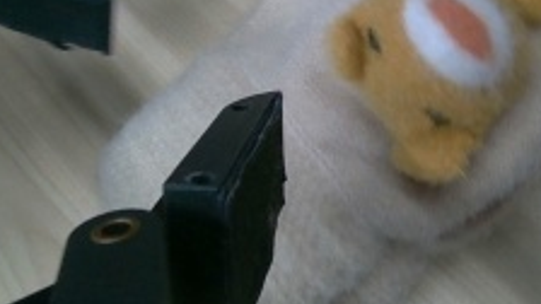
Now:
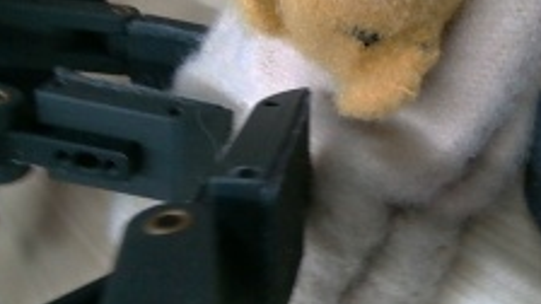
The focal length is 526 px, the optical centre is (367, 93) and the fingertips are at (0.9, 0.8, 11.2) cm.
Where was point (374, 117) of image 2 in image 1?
[426, 182]
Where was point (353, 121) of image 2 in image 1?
[401, 176]
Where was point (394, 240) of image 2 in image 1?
[379, 262]
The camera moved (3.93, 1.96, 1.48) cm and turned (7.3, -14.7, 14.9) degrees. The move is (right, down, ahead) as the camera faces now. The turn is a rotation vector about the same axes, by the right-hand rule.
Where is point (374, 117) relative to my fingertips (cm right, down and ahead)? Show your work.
Match in image 1: (426, 182)
Lens distortion: small
Corrected for the turn = (426, 182) rotated by (-7.3, 14.7, -14.9) degrees = (606, 223)
Shift in x = 606 - 374 = 232 px
Pixels from centre = 606 - 367 = 239 px
Depth = (focal length * move right - pixels from centre * move ahead) / shift = (526 * 3.93 - 239 * 1.48) / 232 = (2067.18 - 353.72) / 232 = 1713.46 / 232 = 7.4 cm
Right of the camera = (x - centre x) * depth / focal length = (374 - 367) * 7.4 / 526 = 0.1 cm
Down from the camera = (y - centre y) * depth / focal length = (117 - 93) * 7.4 / 526 = 0.3 cm
From the fingertips = (right, down, depth) - fingertips = (0.1, 0.3, 7.4) - (0.9, 0.8, 11.2) = (-0.8, -0.5, -3.8) cm
Would closing now pinch that exact spot? maybe
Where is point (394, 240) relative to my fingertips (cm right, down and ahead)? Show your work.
Match in image 1: (379, 262)
Lens distortion: small
Corrected for the turn = (379, 262) rotated by (-7.3, 14.7, -14.9) degrees = (579, 322)
Shift in x = 579 - 394 = 185 px
Pixels from centre = 579 - 367 = 212 px
Depth = (focal length * move right - pixels from centre * move ahead) / shift = (526 * 3.93 - 212 * 1.48) / 185 = (2067.18 - 313.76) / 185 = 1753.42 / 185 = 9.5 cm
Right of the camera = (x - centre x) * depth / focal length = (394 - 367) * 9.5 / 526 = 0.5 cm
Down from the camera = (y - centre y) * depth / focal length = (240 - 93) * 9.5 / 526 = 2.7 cm
From the fingertips = (right, down, depth) - fingertips = (0.5, 2.7, 9.5) - (0.9, 0.8, 11.2) = (-0.4, 1.9, -1.7) cm
Would closing now pinch that exact spot? maybe
